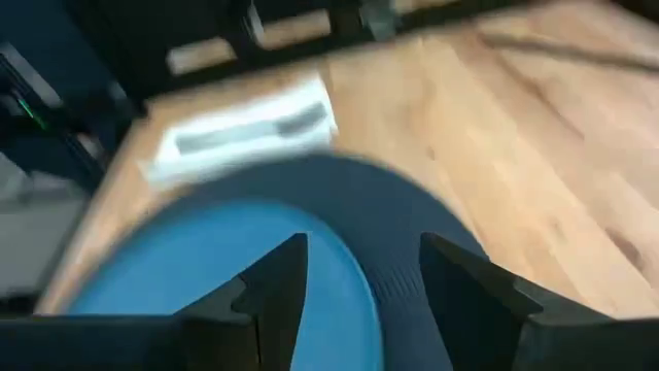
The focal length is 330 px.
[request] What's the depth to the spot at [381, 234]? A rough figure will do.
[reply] That's 0.29 meters.
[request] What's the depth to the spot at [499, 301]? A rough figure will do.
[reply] That's 0.06 meters.
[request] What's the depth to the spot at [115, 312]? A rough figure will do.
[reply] That's 0.30 meters.
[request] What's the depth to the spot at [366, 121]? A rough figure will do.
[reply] That's 0.41 meters.
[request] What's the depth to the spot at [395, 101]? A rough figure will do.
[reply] That's 0.43 meters.
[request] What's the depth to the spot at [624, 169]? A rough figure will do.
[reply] That's 0.29 meters.
